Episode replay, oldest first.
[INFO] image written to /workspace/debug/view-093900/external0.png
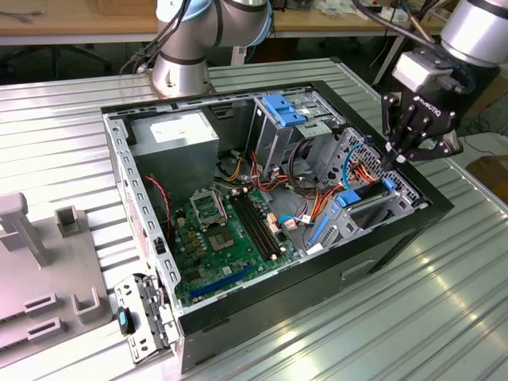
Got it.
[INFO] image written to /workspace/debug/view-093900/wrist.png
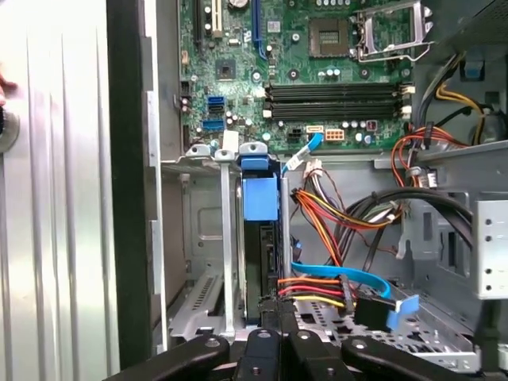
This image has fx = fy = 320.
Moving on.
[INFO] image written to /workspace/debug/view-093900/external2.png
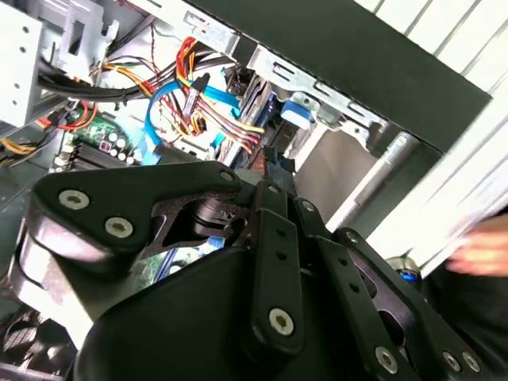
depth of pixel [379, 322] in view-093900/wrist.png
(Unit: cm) The distance between the lens and pixel [379, 322] in view-093900/wrist.png is 13.8 cm.
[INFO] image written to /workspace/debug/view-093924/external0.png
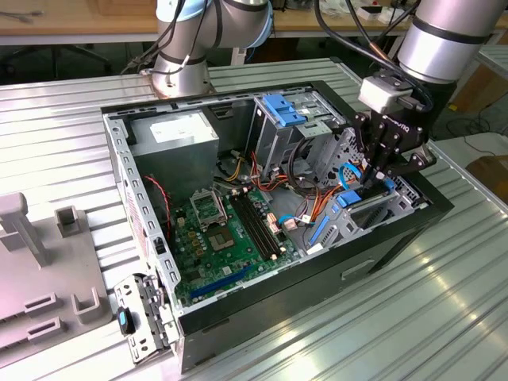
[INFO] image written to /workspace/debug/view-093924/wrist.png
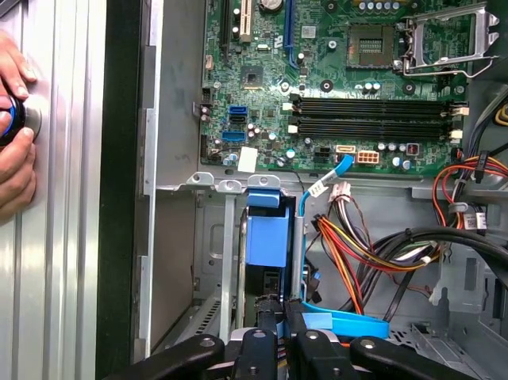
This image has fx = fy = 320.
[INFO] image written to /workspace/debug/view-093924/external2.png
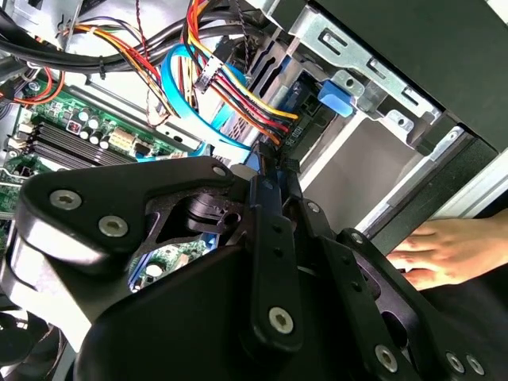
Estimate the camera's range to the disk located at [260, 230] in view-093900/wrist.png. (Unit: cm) The distance from the camera to the disk located at [260, 230] in view-093900/wrist.png is 20.3 cm.
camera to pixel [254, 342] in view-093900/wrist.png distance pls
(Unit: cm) The depth at pixel [254, 342] in view-093900/wrist.png is 11.0 cm.
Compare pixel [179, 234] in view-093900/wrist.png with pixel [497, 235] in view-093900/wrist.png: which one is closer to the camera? Between pixel [497, 235] in view-093900/wrist.png and pixel [179, 234] in view-093900/wrist.png, the nearer to the camera turns out to be pixel [497, 235] in view-093900/wrist.png.
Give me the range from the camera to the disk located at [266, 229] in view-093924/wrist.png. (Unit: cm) The disk located at [266, 229] in view-093924/wrist.png sits 16.8 cm from the camera.
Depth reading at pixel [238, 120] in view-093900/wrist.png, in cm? Relative to the camera, pixel [238, 120] in view-093900/wrist.png sits at a depth of 33.7 cm.
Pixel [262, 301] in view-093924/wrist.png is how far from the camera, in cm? Measured from the camera, pixel [262, 301] in view-093924/wrist.png is 16.9 cm away.
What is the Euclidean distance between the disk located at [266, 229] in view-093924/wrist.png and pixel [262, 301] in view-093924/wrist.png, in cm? From the disk located at [266, 229] in view-093924/wrist.png to pixel [262, 301] in view-093924/wrist.png it is 3.9 cm.
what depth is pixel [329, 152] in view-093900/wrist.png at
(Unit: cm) In camera coordinates, pixel [329, 152] in view-093900/wrist.png has a depth of 34.5 cm.
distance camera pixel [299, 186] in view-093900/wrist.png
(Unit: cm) Pixel [299, 186] in view-093900/wrist.png appears at a camera distance of 35.1 cm.
